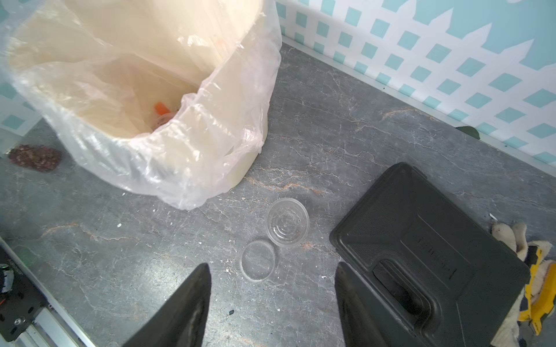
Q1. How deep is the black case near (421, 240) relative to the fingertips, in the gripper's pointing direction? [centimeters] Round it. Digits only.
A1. 16

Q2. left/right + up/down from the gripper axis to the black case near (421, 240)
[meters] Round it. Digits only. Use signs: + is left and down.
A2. (-0.23, 0.14)

